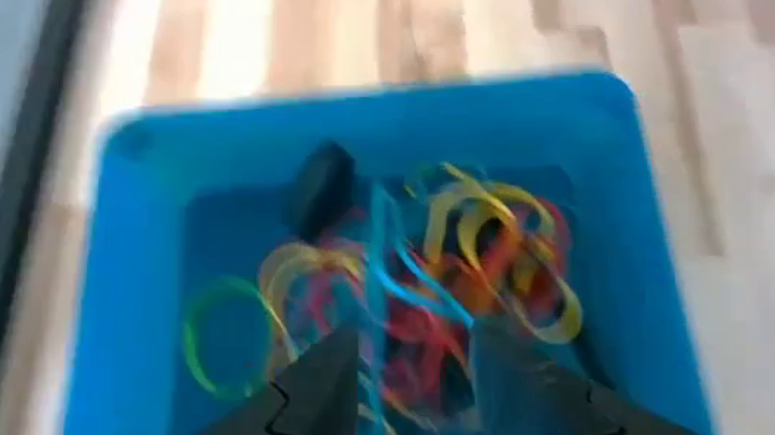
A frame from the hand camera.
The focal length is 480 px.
> Give me the side offset to the teal-blue bin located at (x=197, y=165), measured from the fingertips. I need it in centimeters. Return JSON. Positive means right.
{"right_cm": -11.3}
> Estimate the distance from the camera to the teal-blue bin. I need it in centimeters. Return JSON.
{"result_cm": 27.6}
> how far is the teal-blue bin off the gripper line vertically in the hand cam
I need it in centimeters. Return JSON. Positive means down.
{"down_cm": -1.3}
